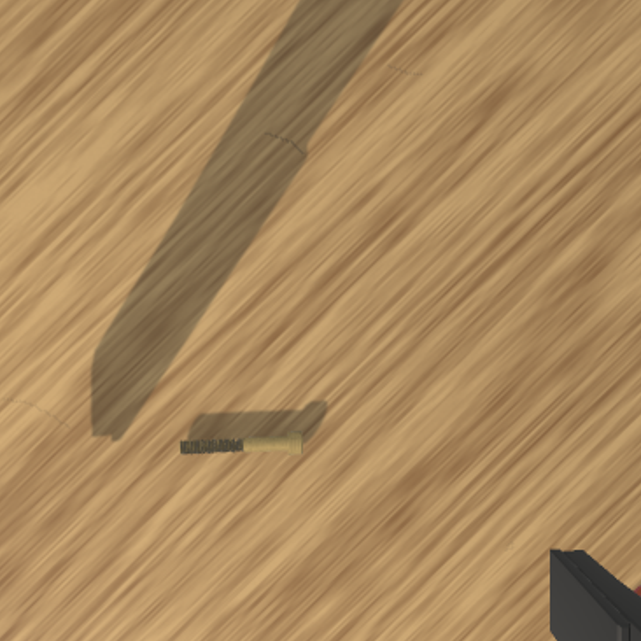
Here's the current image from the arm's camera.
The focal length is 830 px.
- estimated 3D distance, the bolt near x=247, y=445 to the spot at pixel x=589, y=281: 3.0 inches
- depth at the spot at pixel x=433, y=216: 6.5 inches
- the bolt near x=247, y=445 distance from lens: 6.3 inches
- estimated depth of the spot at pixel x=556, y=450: 6.5 inches
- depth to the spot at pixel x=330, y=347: 6.5 inches
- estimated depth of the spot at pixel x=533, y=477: 6.5 inches
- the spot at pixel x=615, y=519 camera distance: 6.6 inches
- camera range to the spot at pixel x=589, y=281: 6.5 inches
